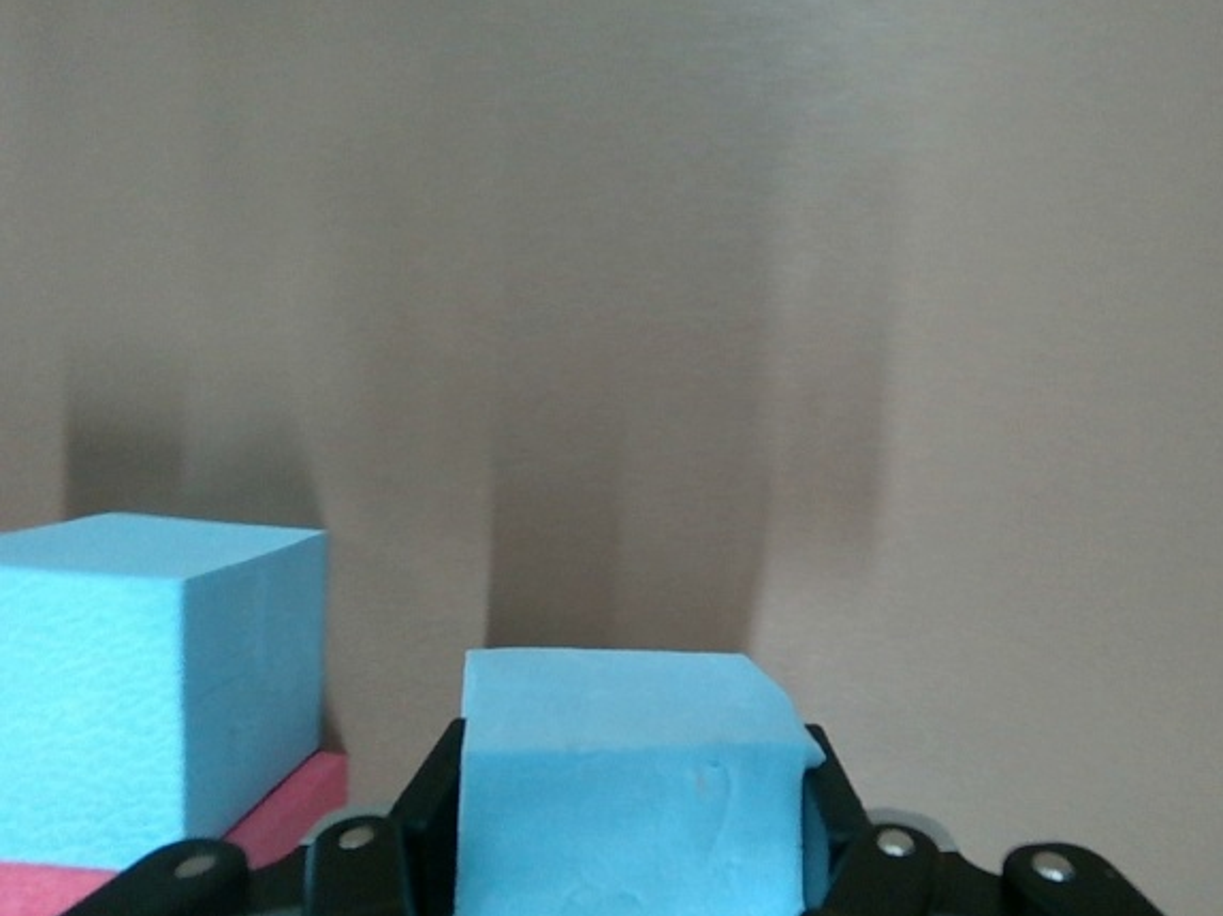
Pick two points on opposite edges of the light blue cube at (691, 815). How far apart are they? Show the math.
Real span ≈ 5.5 cm
Edges: (459, 815), (829, 815)
Span in the image = 829 - 459 = 370 px
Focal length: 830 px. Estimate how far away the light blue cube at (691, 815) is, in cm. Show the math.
Depth = focal length × real span / span in the image = 830 × 5.5 / 370 = 12.3 cm
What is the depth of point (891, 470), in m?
0.21
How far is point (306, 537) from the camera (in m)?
0.21
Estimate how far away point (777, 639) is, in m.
0.22
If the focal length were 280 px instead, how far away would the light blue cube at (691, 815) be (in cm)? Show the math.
Depth = focal length × real span / span in the image = 280 × 5.5 / 370 = 4.2 cm
